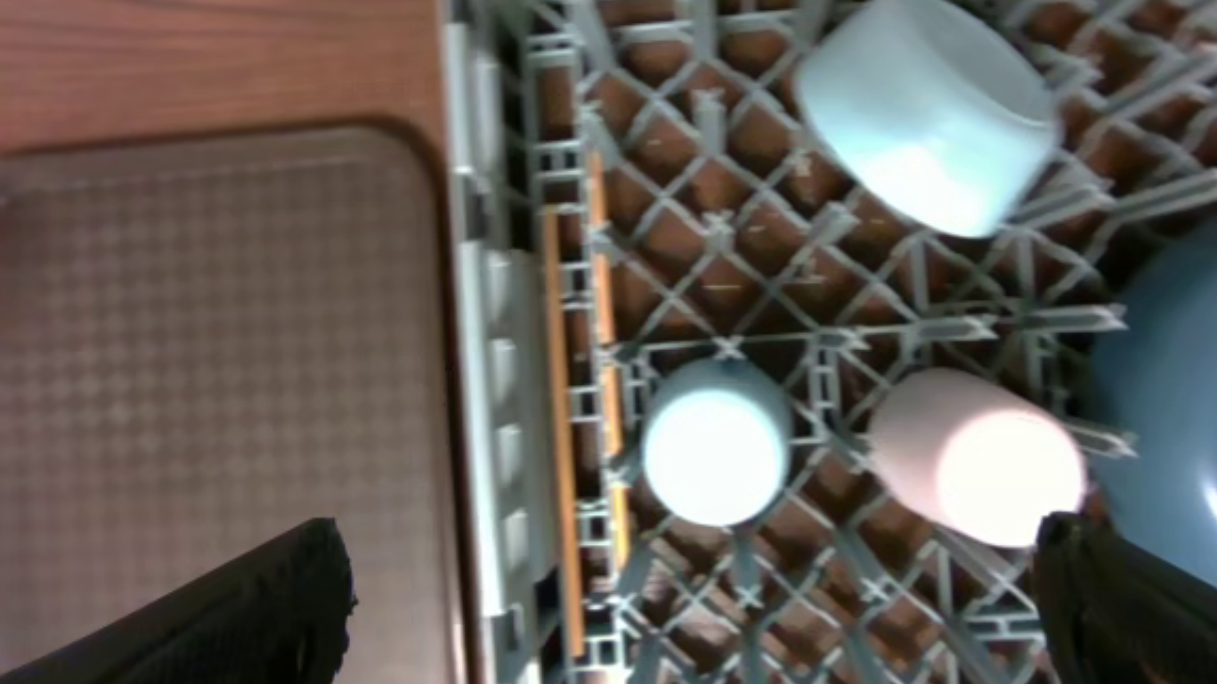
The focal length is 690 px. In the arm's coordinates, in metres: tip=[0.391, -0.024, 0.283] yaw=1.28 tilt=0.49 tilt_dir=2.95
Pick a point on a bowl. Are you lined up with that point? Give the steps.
Bowl: at (926, 107)
Where the gripper would land: (700, 436)
Offset right in the image ≈ 0.085 m
Offset up in the image ≈ 0.127 m
Image right, in the arm's axes = (cos(yaw), sin(yaw)) = (cos(1.28), sin(1.28)) = (0.287, 0.958)
Image up, in the arm's axes = (-sin(yaw), cos(yaw)) = (-0.958, 0.287)
Move = offset right * image right + offset up * image up = 0.085 * (0.287, 0.958) + 0.127 * (-0.958, 0.287) = (-0.097, 0.118) m
New position = tip + move = (0.391, -0.024) + (-0.097, 0.118) = (0.294, 0.094) m
Length of the move = sqrt((-0.097)^2 + 0.118^2) = 0.153 m
Lined up (within 0.02 m)? 0.153 >= 0.02, so no
